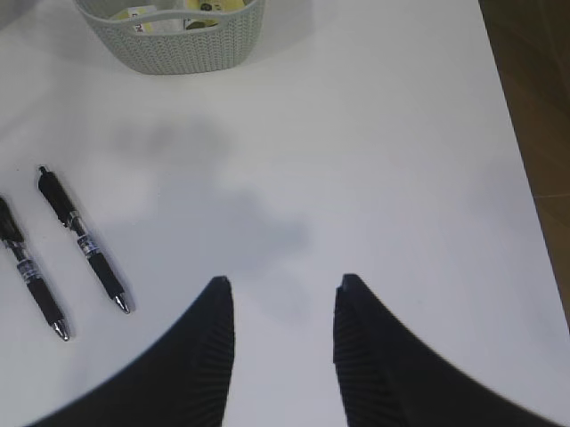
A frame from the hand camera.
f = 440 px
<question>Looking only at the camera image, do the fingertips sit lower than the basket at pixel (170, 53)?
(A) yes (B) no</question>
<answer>(A) yes</answer>
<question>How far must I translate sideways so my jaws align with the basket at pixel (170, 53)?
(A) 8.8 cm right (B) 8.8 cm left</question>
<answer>(B) 8.8 cm left</answer>
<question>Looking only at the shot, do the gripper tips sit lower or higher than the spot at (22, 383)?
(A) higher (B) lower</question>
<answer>(A) higher</answer>
